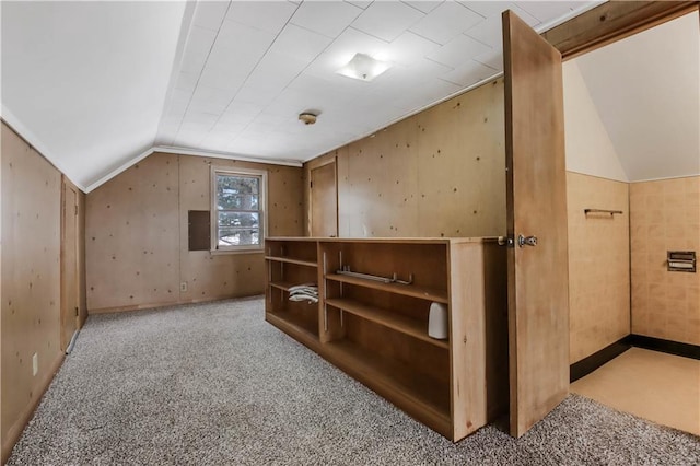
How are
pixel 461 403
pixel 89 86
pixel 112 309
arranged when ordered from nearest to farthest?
1. pixel 461 403
2. pixel 89 86
3. pixel 112 309

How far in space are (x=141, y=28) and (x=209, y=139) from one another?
2791mm

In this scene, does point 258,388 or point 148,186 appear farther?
point 148,186

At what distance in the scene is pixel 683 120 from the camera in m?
2.40

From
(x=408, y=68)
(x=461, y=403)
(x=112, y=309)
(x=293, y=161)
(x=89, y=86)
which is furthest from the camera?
(x=293, y=161)

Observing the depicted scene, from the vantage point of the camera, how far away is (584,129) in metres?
2.44

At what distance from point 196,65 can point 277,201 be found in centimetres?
334

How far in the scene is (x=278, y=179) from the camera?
576cm

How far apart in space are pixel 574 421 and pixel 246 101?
3541mm

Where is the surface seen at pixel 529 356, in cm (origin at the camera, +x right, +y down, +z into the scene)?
(94, 64, 167)

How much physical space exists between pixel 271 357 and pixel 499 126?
8.93 ft

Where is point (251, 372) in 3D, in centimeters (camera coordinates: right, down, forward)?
(-75, 105, 243)

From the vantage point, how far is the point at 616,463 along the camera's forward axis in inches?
56.4

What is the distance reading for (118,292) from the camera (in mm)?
4473

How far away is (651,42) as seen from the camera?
212 centimetres

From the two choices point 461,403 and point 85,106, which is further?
point 85,106

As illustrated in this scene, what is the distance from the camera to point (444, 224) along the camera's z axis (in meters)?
3.20

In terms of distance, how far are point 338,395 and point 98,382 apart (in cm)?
175

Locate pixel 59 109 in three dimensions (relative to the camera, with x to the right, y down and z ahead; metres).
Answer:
(-1.74, -0.74, 1.93)

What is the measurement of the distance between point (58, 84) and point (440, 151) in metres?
2.89

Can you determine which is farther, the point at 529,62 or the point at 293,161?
the point at 293,161

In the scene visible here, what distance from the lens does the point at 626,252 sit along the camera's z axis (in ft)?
9.81

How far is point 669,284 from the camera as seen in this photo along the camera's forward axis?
2846 mm
